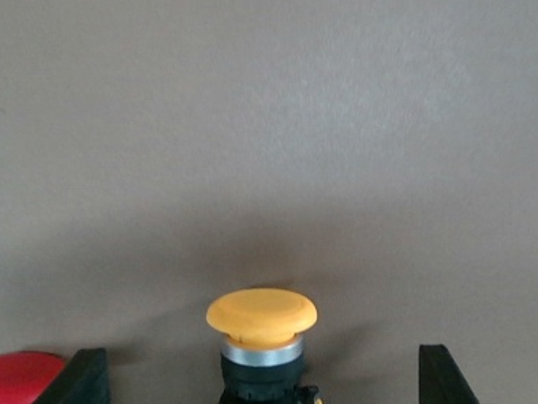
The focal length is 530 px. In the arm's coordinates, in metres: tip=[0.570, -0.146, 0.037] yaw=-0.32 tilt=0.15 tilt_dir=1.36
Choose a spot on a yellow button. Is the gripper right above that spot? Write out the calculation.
Yellow button: at (261, 315)
Going straight down, the gripper lands at: (268, 335)
Error right in the picture ≈ -0.003 m
Error up in the picture ≈ 0.006 m
Picture right, in the arm's axes = (cos(yaw), sin(yaw)) = (cos(-0.32), sin(-0.32)) = (0.949, -0.315)
Picture up, in the arm's axes = (-sin(yaw), cos(yaw)) = (0.315, 0.949)
Move = error right * picture right + error up * picture up = -0.003 * (0.949, -0.315) + 0.006 * (0.315, 0.949) = (-0.001, 0.007) m
Target = tip + move = (0.570, -0.146) + (-0.001, 0.007) = (0.569, -0.139) m
Length of the move = sqrt((-0.001)^2 + 0.007^2) = 0.007 m
Lined up (within 0.02 m)? 0.007 < 0.02, so yes
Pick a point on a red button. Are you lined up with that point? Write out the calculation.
Red button: at (2, 382)
Going straight down, the gripper lands at: (268, 335)
Error right in the picture ≈ -0.098 m
Error up in the picture ≈ -0.018 m
Picture right, in the arm's axes = (cos(yaw), sin(yaw)) = (cos(-0.32), sin(-0.32)) = (0.949, -0.315)
Picture up, in the arm's axes = (-sin(yaw), cos(yaw)) = (0.315, 0.949)
Move = error right * picture right + error up * picture up = -0.098 * (0.949, -0.315) + (-0.018) * (0.315, 0.949) = (-0.099, 0.014) m
Target = tip + move = (0.570, -0.146) + (-0.099, 0.014) = (0.471, -0.132) m
Length of the move = sqrt((-0.099)^2 + 0.014^2) = 0.100 m
Lined up (within 0.02 m)? 0.100 >= 0.02, so no
